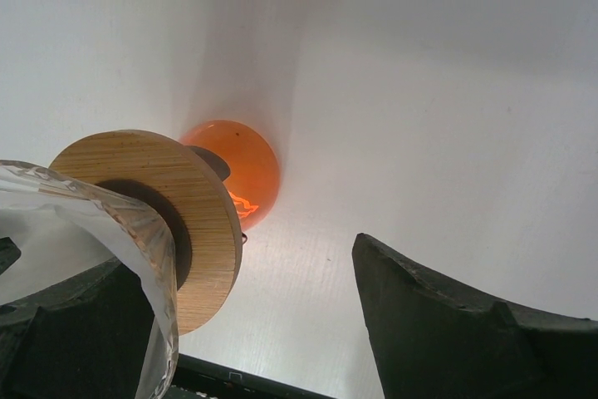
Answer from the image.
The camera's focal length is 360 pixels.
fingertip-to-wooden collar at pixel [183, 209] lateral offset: left: 3.1 cm
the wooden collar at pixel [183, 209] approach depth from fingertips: 0.8 cm
